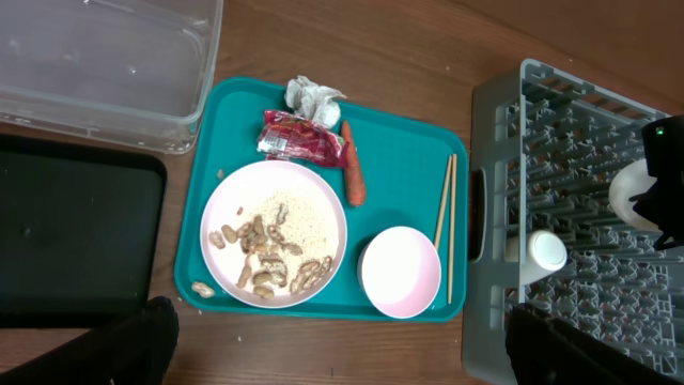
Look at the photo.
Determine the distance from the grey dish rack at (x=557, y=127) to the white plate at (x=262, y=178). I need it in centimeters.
Approx. 54.1 cm

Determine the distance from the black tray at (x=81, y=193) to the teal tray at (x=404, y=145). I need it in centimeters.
Approx. 43.6 cm

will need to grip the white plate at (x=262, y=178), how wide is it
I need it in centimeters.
Approx. 18.6 cm

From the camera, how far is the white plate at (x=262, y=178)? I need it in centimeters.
Approx. 45.3 cm

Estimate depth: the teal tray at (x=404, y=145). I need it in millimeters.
Approx. 556 mm

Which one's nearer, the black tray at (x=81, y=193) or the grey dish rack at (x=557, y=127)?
The black tray

